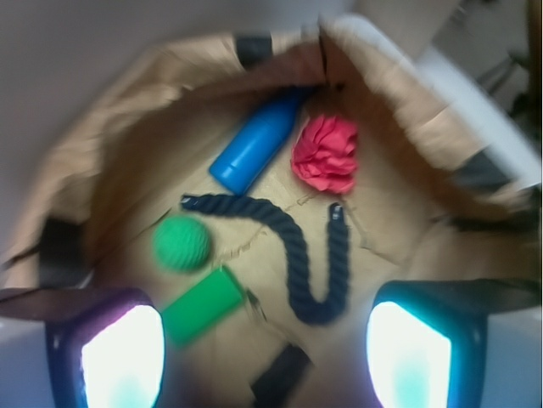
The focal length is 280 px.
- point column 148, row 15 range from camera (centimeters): 13.9
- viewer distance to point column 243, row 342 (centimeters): 20.8
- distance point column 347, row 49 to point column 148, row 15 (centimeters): 10.3
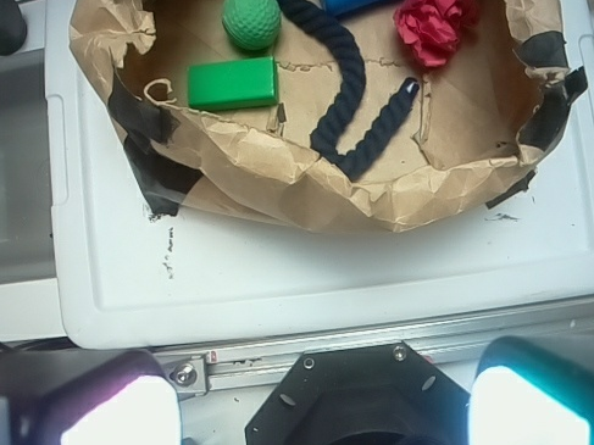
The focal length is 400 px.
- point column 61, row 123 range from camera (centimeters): 30.5
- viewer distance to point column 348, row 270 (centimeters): 28.3
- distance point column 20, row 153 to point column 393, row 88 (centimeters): 28.9
